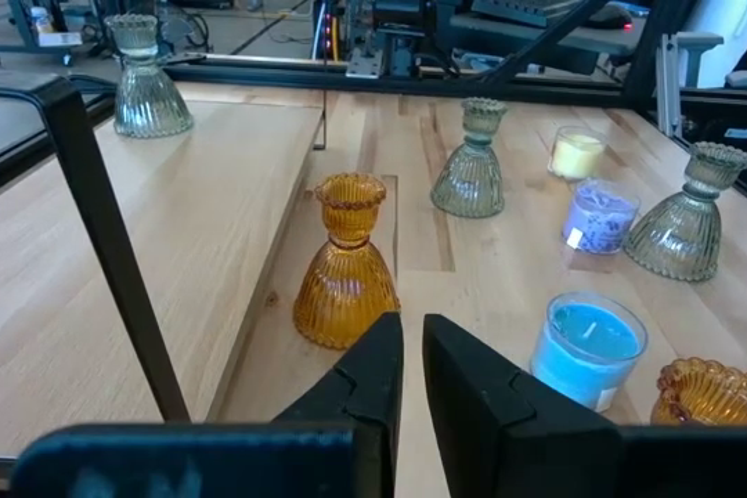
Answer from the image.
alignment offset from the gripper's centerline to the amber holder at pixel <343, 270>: Left by 2.7 centimeters, down by 4.1 centimeters.
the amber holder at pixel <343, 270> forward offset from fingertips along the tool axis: 13.9 centimeters.
